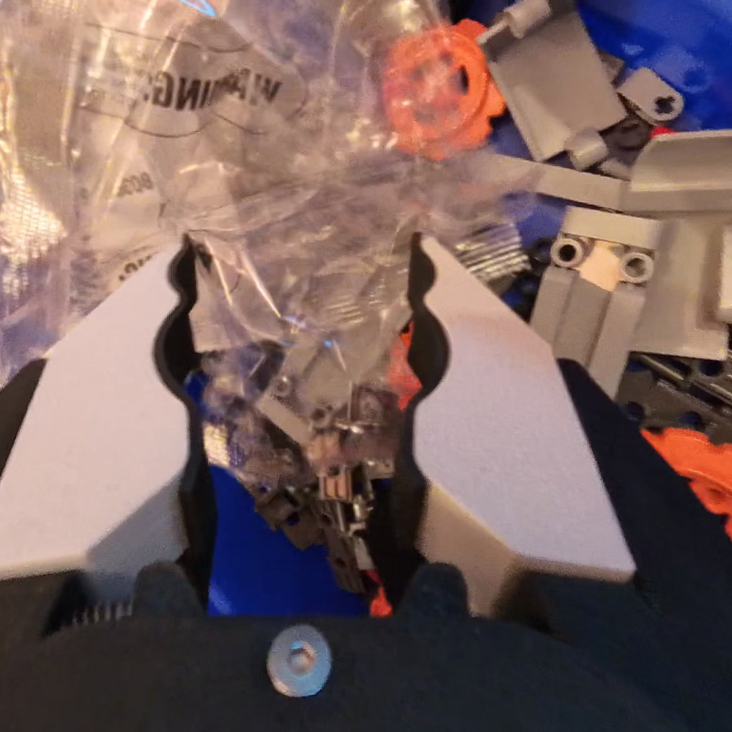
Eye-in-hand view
camera-nearest of the spot at pixel [348, 558] and the spot at pixel [52, 417] ... spot at pixel [52, 417]
measured depth of the spot at pixel [70, 282] (inches) ... 4.8
range the spot at pixel [388, 38] to the spot at pixel [102, 67] (inches) ... 2.7
depth order the spot at pixel [102, 67] vs the spot at pixel [704, 325] - farther ... spot at pixel [704, 325]
the spot at pixel [481, 6] z distance from camera (inches) ... 5.8
depth of the spot at pixel [388, 38] (inches) ... 4.6
